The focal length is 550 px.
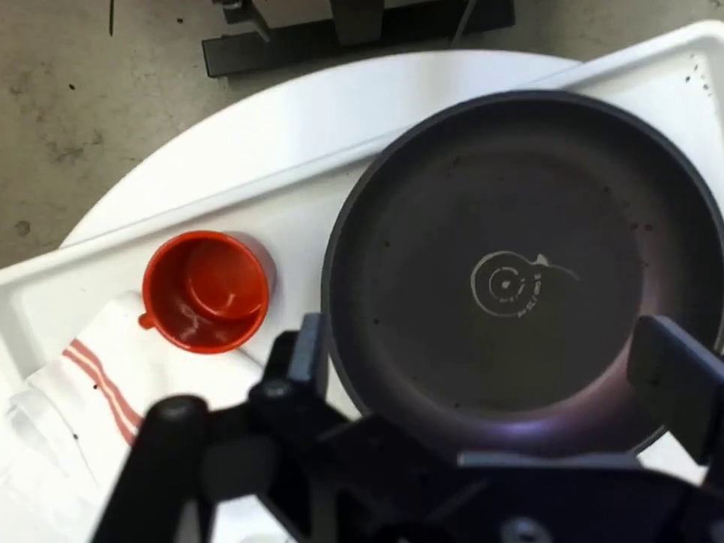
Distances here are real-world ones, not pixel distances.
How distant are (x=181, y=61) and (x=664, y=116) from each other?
1006mm

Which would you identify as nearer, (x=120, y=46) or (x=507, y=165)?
(x=507, y=165)

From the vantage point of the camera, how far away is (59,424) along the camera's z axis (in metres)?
0.485

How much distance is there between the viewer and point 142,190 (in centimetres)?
48.1

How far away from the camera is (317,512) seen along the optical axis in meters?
0.100

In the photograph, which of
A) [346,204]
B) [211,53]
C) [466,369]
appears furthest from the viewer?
[211,53]

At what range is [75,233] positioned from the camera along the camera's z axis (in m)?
0.489

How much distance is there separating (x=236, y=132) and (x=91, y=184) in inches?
35.40

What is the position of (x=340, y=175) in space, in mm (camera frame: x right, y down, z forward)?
(-18, -82, 471)

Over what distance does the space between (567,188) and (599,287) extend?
0.087m

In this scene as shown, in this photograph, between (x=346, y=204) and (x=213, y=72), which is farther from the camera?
(x=213, y=72)

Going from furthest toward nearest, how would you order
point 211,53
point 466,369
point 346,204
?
point 211,53, point 466,369, point 346,204

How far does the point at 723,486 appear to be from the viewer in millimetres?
82

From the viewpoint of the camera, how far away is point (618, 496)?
8.9 centimetres

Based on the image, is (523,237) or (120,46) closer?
(523,237)

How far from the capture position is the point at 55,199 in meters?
1.234

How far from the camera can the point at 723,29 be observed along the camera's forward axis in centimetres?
41.3

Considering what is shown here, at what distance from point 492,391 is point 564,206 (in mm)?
168

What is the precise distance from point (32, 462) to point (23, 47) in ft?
3.359

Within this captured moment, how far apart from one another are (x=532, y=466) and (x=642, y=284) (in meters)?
0.408

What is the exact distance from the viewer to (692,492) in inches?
3.48

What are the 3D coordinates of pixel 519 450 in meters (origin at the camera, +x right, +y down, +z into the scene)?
(0.131, 0.149, 0.457)

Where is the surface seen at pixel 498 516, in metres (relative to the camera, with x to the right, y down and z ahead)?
(0.018, 0.033, 0.074)
